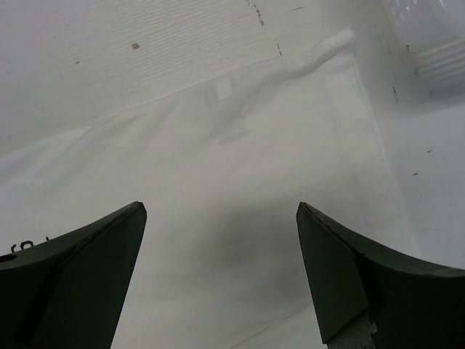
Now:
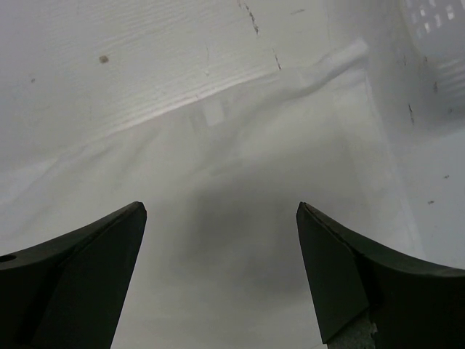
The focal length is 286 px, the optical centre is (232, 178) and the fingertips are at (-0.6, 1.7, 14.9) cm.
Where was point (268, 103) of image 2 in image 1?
[270, 82]
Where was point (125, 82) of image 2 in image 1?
[152, 64]
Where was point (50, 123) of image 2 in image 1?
[88, 97]
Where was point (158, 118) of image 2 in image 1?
[177, 93]
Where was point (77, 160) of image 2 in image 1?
[108, 127]
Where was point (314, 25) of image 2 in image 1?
[310, 18]
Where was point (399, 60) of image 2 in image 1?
[384, 49]
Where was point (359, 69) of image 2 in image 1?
[348, 54]
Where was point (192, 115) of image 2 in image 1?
[205, 90]
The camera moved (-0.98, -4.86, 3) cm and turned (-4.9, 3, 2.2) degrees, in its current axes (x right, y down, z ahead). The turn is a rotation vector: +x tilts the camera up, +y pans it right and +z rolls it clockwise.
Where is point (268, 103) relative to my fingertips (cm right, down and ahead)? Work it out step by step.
Same point in image 1: (270, 82)
Lens distortion: small
With the camera's turn undone = (270, 82) rotated by (4.9, -3, -2.2) degrees = (252, 53)
Shift in y = 53 - 103 = -50 px
Pixels from centre = 53 - 178 = -125 px
Depth = (focal length · move down - pixels from centre · move ahead) / shift = (286 · (-4.86) - (-125) · 3) / (-50) = (-1389.96 - (-375)) / (-50) = -1014.96 / (-50) = 20.3 cm
Right of the camera = (x - centre x) · depth / focal length = (268 - 232) · 20.3 / 286 = 2.6 cm
Down from the camera = (y - centre y) · depth / focal length = (103 - 178) · 20.3 / 286 = -5.3 cm
From the fingertips = (right, down, depth) - fingertips = (2.6, -5.3, 20.3) - (-0.6, 1.7, 14.9) = (3.2, -7.0, 5.4) cm
Between the fingers? no
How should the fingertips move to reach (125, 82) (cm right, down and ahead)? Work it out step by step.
Same point in image 1: (152, 64)
Lens distortion: small
With the camera's turn undone = (152, 64) rotated by (4.9, -3, -2.2) degrees = (127, 36)
Shift in y = 36 - 82 = -46 px
Pixels from centre = 36 - 178 = -142 px
Depth = (focal length · move down - pixels from centre · move ahead) / shift = (286 · (-4.86) - (-142) · 3) / (-46) = (-1389.96 - (-426)) / (-46) = -963.96 / (-46) = 21.0 cm
Right of the camera ≈ -8.0 cm
Down from the camera ≈ -7.1 cm
From the fingertips = (right, down, depth) - fingertips = (-8.0, -7.1, 21.0) - (-0.6, 1.7, 14.9) = (-7.4, -8.8, 6.1) cm
Between the fingers? no
